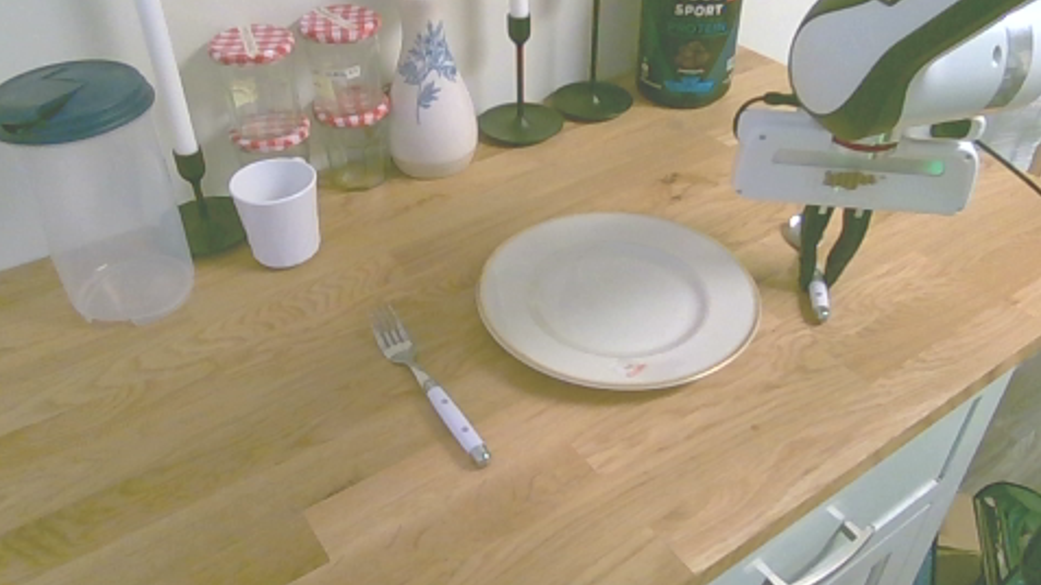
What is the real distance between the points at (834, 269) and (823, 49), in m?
0.30
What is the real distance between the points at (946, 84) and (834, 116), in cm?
6.8
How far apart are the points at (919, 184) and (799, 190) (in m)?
0.10
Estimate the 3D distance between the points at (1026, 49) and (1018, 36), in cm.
1.1
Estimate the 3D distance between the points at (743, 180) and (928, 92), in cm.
22.1
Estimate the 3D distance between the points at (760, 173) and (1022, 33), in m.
0.24
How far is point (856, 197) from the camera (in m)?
0.74
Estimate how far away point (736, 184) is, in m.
0.76
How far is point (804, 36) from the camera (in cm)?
57.2
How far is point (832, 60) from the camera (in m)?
0.55
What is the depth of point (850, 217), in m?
0.76
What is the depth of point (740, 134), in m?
0.74
